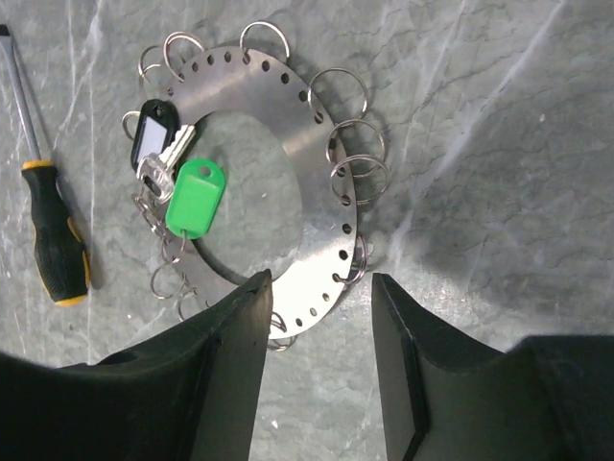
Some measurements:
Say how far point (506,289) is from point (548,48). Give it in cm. 7.9 centimeters.
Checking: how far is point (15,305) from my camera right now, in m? 0.429 meters.
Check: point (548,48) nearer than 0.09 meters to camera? No.
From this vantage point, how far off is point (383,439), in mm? 189 millimeters.
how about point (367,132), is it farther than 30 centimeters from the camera No.
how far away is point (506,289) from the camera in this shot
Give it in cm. 14.1 centimeters.
